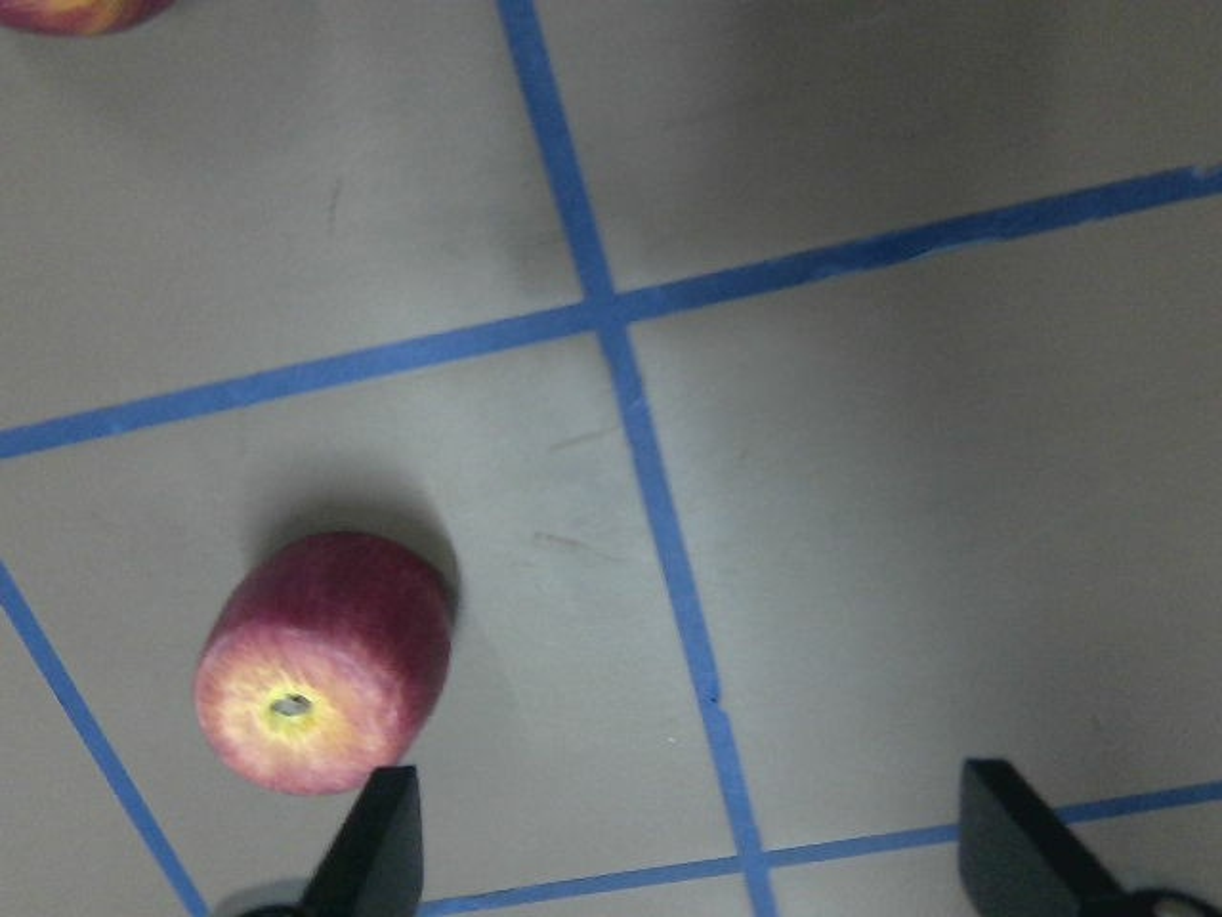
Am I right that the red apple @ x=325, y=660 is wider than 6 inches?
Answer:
no
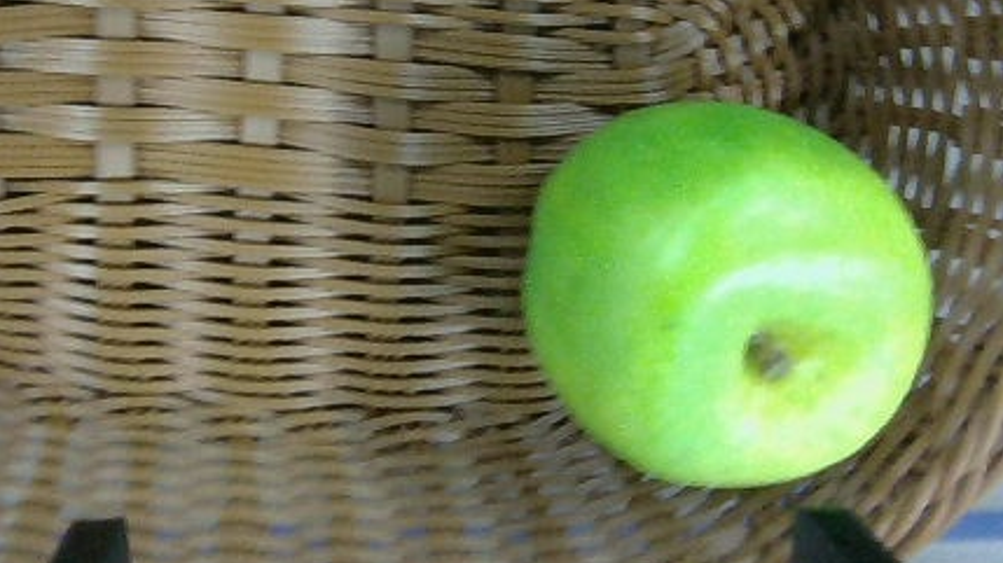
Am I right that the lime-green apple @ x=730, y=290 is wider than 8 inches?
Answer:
no
